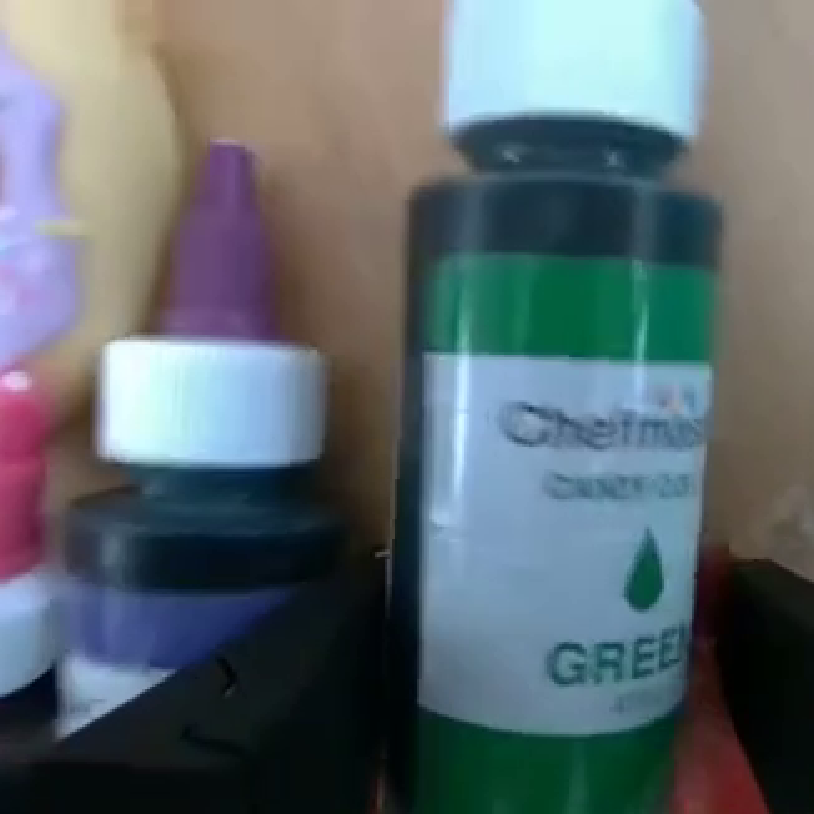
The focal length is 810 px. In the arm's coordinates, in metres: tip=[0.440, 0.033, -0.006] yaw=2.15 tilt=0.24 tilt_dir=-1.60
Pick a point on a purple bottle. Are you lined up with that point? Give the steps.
Purple bottle: pixel (181, 500)
Where the gripper would land: (562, 584)
Gap right in the picture ≈ -0.041 m
Gap up in the picture ≈ 0.016 m
Picture right, in the arm's axes = (cos(yaw), sin(yaw)) = (cos(2.15), sin(2.15)) = (-0.547, 0.837)
Picture up, in the arm's axes = (-sin(yaw), cos(yaw)) = (-0.837, -0.547)
Move = gap right × picture right + gap up × picture up = -0.041 × (-0.547, 0.837) + 0.016 × (-0.837, -0.547) = (0.009, -0.043) m
Target = tip + move = (0.440, 0.033) + (0.009, -0.043) = (0.449, -0.010) m
Length of the move = √(0.009² + (-0.043)²) = 0.044 m
Lined up (within 0.02 m)? 0.044 ≥ 0.02, so no
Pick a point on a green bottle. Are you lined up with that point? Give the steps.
Green bottle: pixel (560, 500)
Where the gripper would land: (562, 584)
Gap right in the picture ≈ 0.002 m
Gap up in the picture ≈ 0.020 m
Picture right, in the arm's axes = (cos(yaw), sin(yaw)) = (cos(2.15), sin(2.15)) = (-0.547, 0.837)
Picture up, in the arm's axes = (-sin(yaw), cos(yaw)) = (-0.837, -0.547)
Move = gap right × picture right + gap up × picture up = 0.002 × (-0.547, 0.837) + 0.020 × (-0.837, -0.547) = (-0.018, -0.009) m
Target = tip + move = (0.440, 0.033) + (-0.018, -0.009) = (0.422, 0.024) m
Length of the move = √((-0.018)² + (-0.009)²) = 0.02012 m
Lined up (within 0.02 m)? 0.02012 ≥ 0.02, so no
